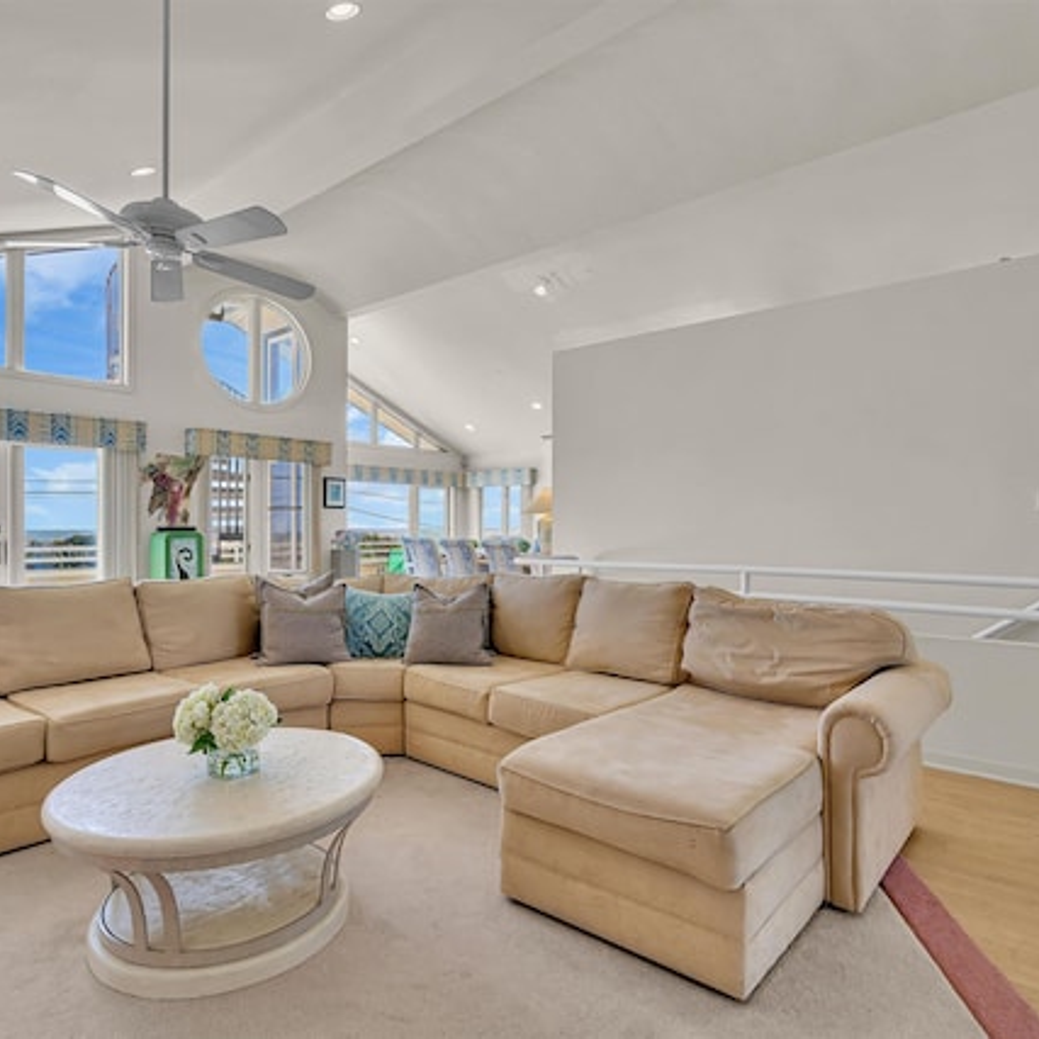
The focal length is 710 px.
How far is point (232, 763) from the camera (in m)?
2.102
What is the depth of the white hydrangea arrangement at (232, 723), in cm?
205.9
